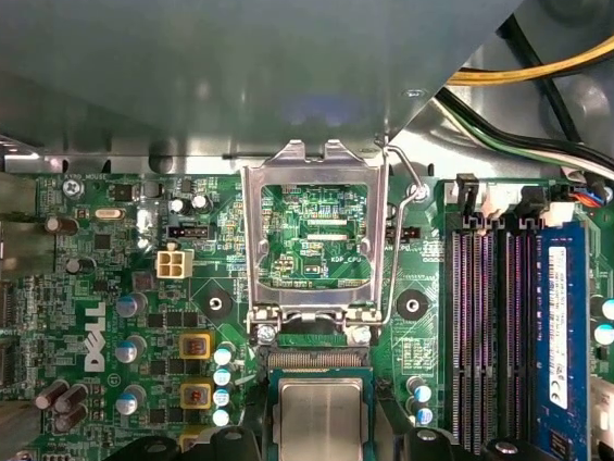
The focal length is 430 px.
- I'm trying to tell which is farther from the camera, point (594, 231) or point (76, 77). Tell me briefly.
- Point (594, 231) lies farther out.
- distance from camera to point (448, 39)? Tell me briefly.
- It's 73 mm away.
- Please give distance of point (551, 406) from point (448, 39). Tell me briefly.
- I'd say 135 mm.
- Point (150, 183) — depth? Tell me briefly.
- It's about 163 mm away.
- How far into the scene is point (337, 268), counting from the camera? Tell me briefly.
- About 166 mm from the camera.
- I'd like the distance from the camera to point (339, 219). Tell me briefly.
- 166 mm from the camera.
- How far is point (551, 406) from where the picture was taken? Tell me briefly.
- Looks like 150 mm.
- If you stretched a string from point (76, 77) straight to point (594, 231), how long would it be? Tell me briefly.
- Around 183 mm, point to point.
